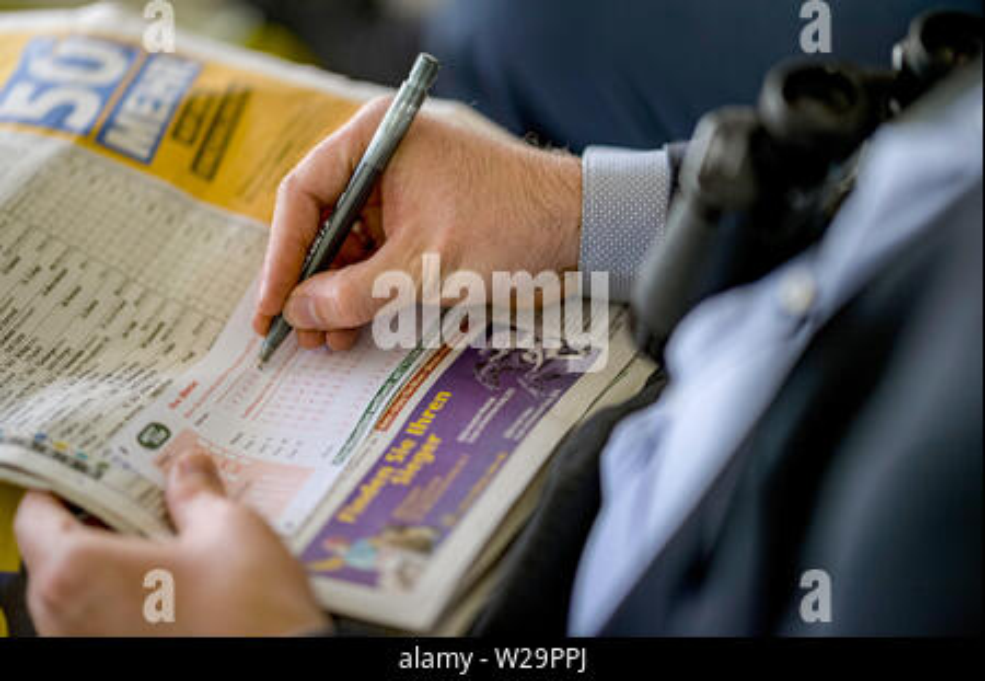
(1) Guess how far the silver pen near (x=360, y=185) is from the lens.
Solution: About 22.2 inches.
(2) How far back from the lens is the shirt cuff near (x=622, y=213)?
Solution: 23.2 inches or so.
(3) Where along the depth axis is the point at (x=436, y=160), counting from the camera?
Solution: Maybe 22.5 inches.
(4) Estimate depth: the point at (x=438, y=364).
Solution: 21.9 inches.
(5) Along the viewing direction, how far away is the point at (x=489, y=456)?
Solution: 20.2 inches from the camera.
(6) Along the viewing direction, how far away is the point at (x=679, y=241)?
Solution: 17.3 inches.
